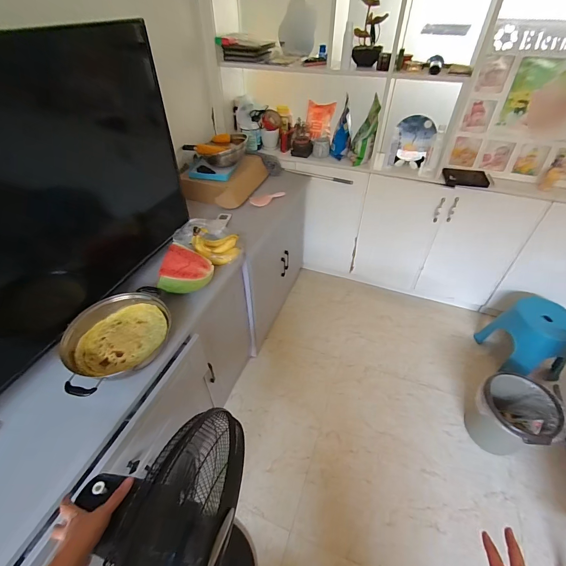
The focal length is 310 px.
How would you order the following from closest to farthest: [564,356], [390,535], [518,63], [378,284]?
[390,535] → [518,63] → [564,356] → [378,284]

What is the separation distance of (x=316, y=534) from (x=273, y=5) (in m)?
2.336

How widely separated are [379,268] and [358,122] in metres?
0.871

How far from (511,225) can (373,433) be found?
1252mm

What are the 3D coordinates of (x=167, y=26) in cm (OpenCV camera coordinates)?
(-51.4, -114.2, 137.0)

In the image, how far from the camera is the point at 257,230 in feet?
4.810

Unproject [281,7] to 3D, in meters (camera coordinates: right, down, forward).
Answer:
(-0.008, -1.334, 1.494)

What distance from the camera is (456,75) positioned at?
1.269 m

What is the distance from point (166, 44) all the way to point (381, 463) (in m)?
2.057

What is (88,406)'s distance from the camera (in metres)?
0.711

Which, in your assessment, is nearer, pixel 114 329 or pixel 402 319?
pixel 114 329

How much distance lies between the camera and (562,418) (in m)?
1.208

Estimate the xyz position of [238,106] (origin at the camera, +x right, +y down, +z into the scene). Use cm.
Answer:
(-24.6, -98.4, 171.2)

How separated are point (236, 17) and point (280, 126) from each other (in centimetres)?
56.2

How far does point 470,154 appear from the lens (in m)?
1.543

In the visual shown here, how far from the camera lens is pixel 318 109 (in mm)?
1659

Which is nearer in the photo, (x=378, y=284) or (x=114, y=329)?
(x=114, y=329)

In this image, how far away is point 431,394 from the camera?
60.17 inches

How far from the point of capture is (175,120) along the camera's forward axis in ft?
5.113

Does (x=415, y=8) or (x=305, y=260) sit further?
(x=305, y=260)

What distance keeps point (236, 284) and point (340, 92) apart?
1.194 metres

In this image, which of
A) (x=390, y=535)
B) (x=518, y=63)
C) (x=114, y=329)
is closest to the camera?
(x=114, y=329)

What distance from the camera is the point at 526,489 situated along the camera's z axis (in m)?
1.253
